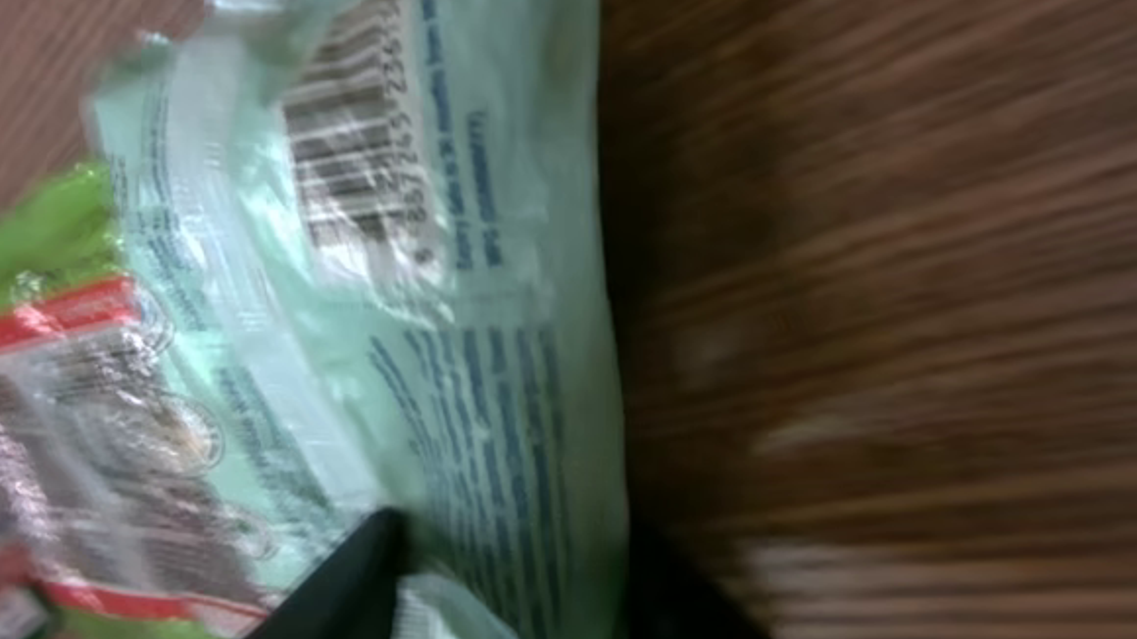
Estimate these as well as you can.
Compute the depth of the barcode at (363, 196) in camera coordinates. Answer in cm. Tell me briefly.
From the viewpoint of this photo, the barcode at (363, 196) is 6.6 cm away.

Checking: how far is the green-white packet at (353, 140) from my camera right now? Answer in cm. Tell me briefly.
The depth of the green-white packet at (353, 140) is 6.5 cm.

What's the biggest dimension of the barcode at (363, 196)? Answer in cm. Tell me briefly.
Measured along its longest side, the barcode at (363, 196) is about 2.7 cm.

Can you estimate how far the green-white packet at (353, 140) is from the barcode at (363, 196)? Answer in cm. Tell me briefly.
Going straight from the barcode at (363, 196) to the green-white packet at (353, 140) covers 0.6 cm.

